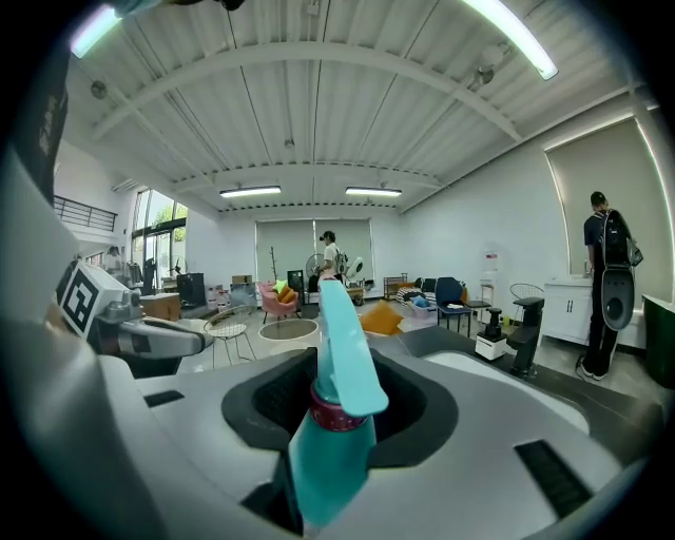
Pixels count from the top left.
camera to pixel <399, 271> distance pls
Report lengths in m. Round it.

roughly 4.97 metres

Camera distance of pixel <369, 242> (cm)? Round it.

roughly 486 centimetres

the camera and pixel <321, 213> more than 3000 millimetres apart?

yes

